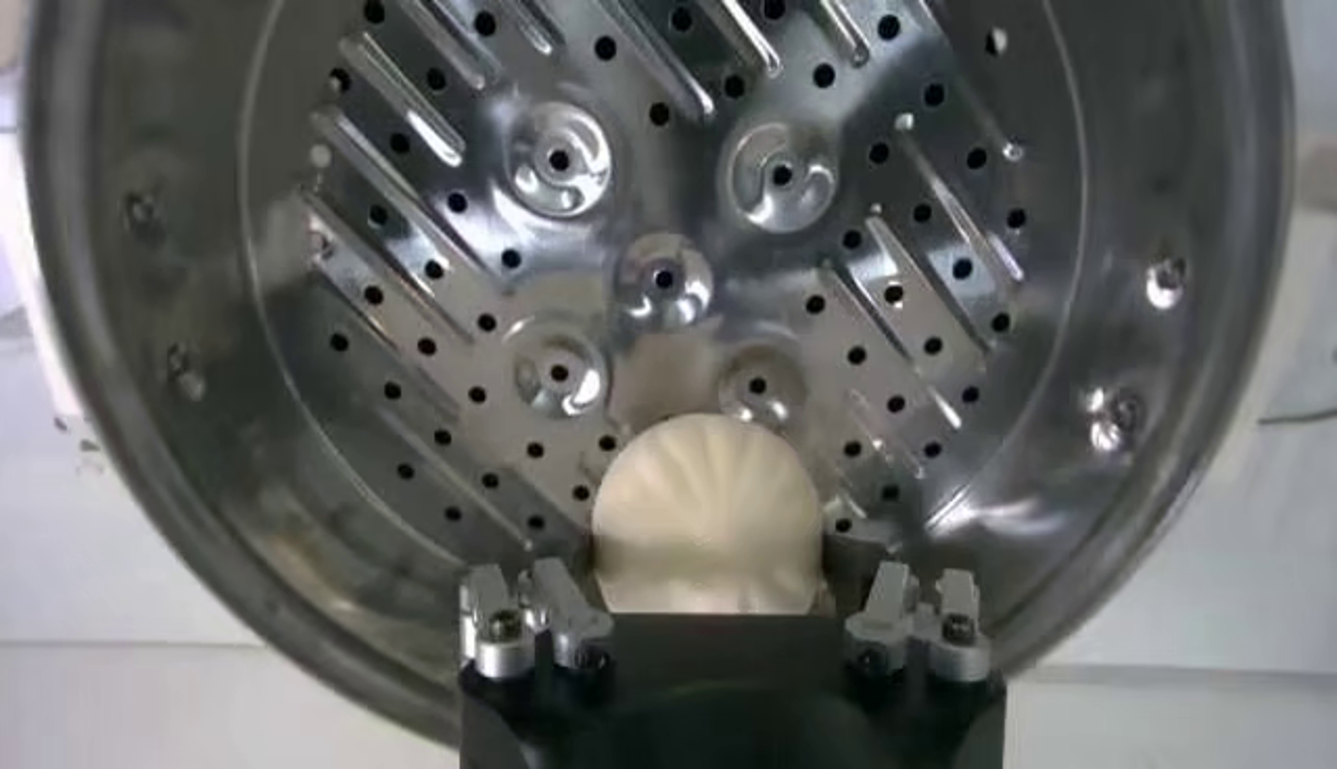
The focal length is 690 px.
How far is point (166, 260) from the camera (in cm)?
19.9
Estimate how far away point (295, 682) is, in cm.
46.0
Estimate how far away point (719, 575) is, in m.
0.23
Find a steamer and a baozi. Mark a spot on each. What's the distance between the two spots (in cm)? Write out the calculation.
Steamer: at (124, 314), depth ≈ 18.4 cm
Baozi: at (705, 513), depth ≈ 23.4 cm
Offset in the image plane ≈ 16.9 cm
Depth offset = 23.4 - 18.4 = 5.0 cm
Straight-line distance = √(offset in the image plane² + depth offset²) = √(16.9² + 5.0²) = 17.6 cm
